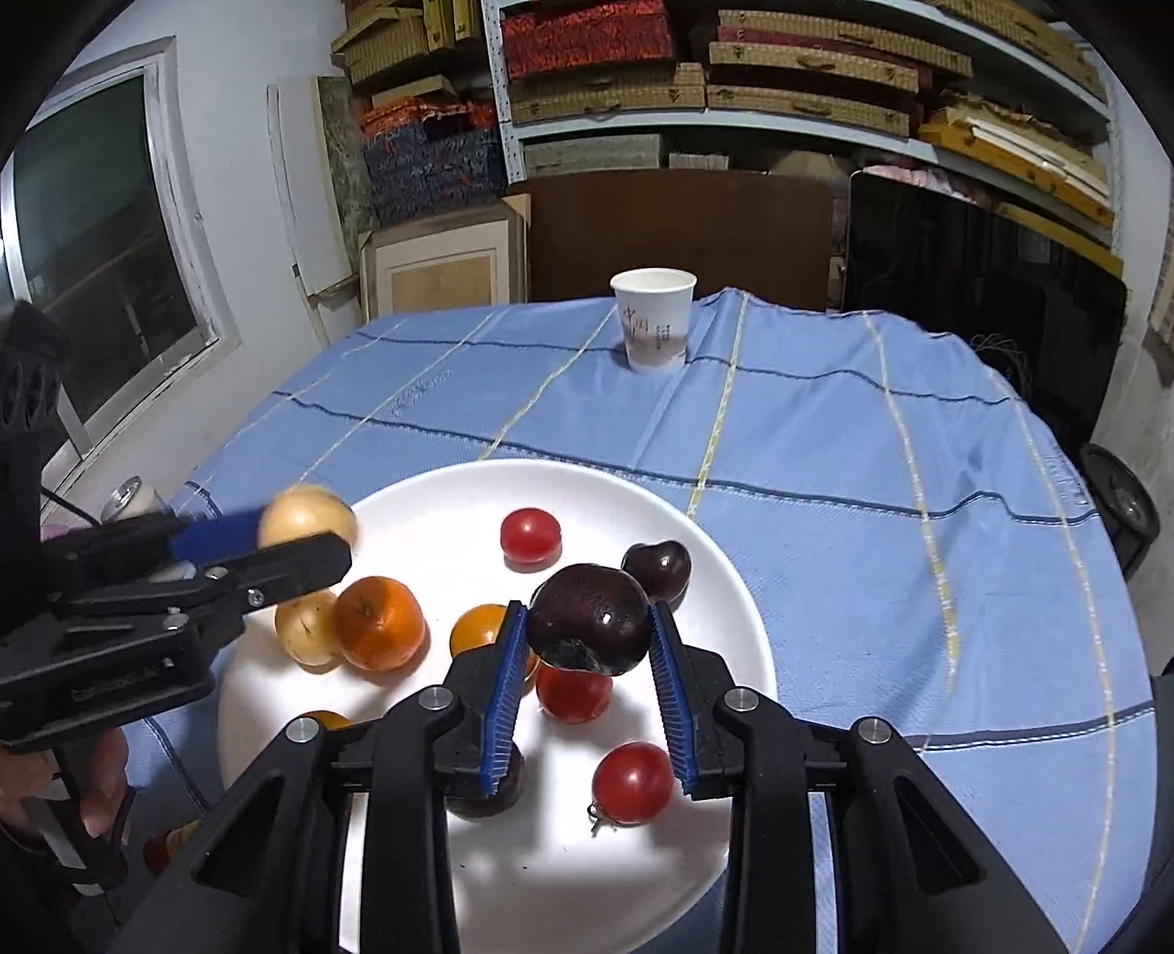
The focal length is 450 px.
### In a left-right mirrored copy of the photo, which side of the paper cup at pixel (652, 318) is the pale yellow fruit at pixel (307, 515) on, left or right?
right

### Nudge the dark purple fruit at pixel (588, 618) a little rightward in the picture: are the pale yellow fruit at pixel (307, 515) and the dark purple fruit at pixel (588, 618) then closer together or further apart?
further apart

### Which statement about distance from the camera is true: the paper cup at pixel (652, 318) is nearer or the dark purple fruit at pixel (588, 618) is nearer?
the dark purple fruit is nearer

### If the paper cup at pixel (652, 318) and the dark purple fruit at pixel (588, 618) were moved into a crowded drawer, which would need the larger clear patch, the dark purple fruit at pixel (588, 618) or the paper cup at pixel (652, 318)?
the paper cup

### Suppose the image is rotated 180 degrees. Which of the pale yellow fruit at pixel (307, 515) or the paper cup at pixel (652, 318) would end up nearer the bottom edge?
the paper cup

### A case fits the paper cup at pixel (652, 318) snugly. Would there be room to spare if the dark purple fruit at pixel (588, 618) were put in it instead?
yes

